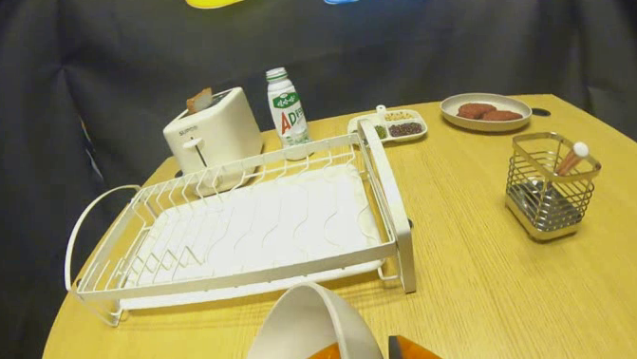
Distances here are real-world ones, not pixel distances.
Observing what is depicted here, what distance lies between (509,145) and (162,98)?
36.98 inches

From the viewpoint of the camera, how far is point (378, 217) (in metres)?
0.38

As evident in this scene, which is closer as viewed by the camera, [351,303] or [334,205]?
[351,303]

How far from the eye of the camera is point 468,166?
47.4cm

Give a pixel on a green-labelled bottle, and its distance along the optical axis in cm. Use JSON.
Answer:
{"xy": [286, 111], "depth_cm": 53.3}

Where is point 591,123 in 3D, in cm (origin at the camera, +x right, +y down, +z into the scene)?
(65.3, -19.3, 53.9)

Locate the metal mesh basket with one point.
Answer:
(550,193)

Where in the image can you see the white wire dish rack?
(254, 231)

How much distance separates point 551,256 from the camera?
0.25 metres

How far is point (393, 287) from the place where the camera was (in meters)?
0.28

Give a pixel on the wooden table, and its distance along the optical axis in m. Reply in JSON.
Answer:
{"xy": [569, 292], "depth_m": 0.198}

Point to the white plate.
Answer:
[303,330]

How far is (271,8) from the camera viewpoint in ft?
2.53

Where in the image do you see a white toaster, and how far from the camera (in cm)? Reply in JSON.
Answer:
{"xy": [212, 131], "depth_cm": 49.1}

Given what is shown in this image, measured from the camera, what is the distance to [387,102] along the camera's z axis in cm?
92.2

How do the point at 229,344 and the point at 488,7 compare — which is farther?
the point at 488,7

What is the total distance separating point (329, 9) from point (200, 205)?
0.70m

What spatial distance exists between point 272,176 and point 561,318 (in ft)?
1.60

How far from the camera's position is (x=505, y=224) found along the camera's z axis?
318mm

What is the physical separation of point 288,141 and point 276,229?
222mm

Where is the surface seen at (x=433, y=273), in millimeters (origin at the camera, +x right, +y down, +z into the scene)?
(114, 107, 284)

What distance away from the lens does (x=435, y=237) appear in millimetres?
334

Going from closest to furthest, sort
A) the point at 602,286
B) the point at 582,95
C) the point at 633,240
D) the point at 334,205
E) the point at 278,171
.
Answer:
1. the point at 602,286
2. the point at 633,240
3. the point at 334,205
4. the point at 278,171
5. the point at 582,95
